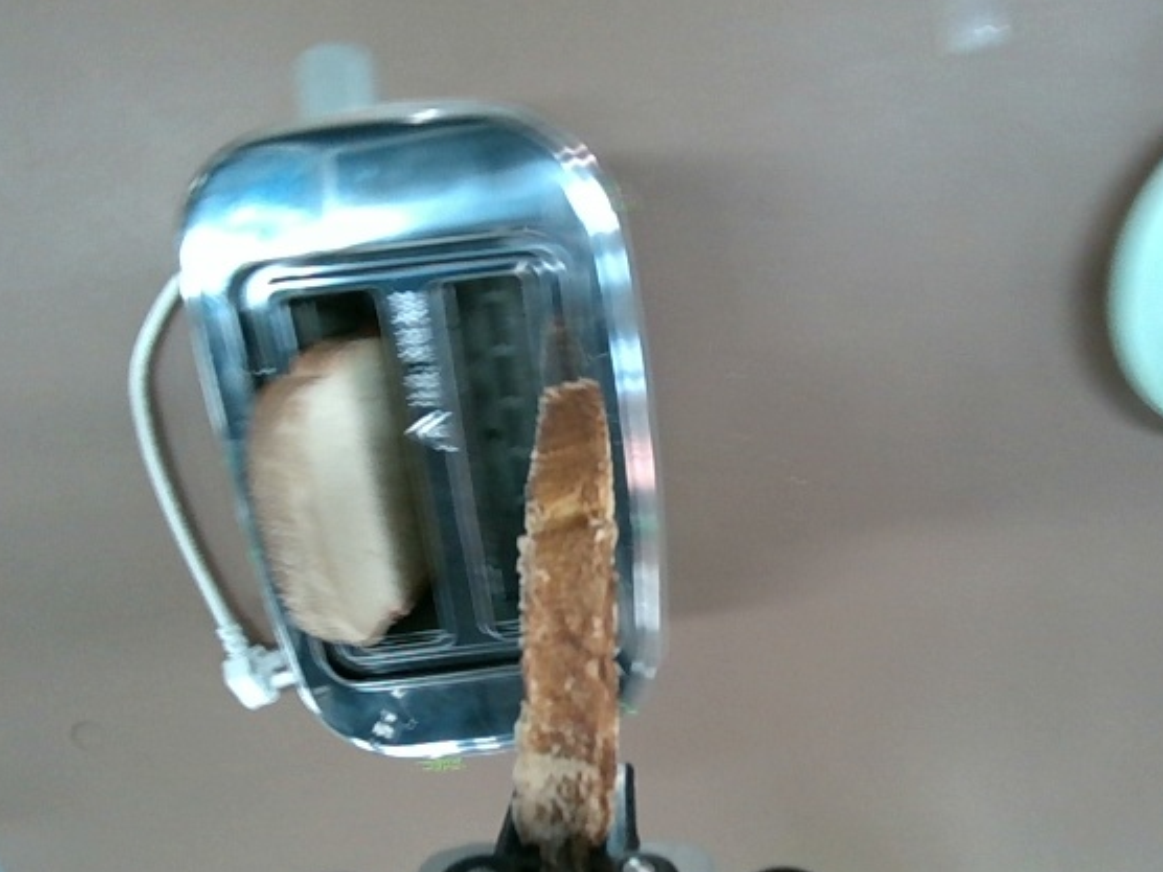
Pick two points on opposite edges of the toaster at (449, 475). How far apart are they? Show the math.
Physical size ≈ 23.9 cm
Opposite edges: (369, 111), (509, 742)
Apparent size = √((509 - 369)² + (742 - 111)²) = 646 px
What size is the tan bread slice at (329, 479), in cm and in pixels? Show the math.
Physical size ≈ 10.6 cm
Opposite edges: (306, 352), (360, 644)
Apparent size = √((360 - 306)² + (644 - 352)²) = 297 px
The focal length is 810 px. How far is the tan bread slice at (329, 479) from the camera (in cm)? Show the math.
Distance from the camera = focal length × physical size / apparent size = 810 × 10.6 / 297 = 28.9 cm
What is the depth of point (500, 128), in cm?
25.9
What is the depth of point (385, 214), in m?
0.26
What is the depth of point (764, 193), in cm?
44.4
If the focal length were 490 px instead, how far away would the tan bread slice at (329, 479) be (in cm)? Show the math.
Distance from the camera = focal length × physical size / apparent size = 490 × 10.6 / 297 = 17.5 cm
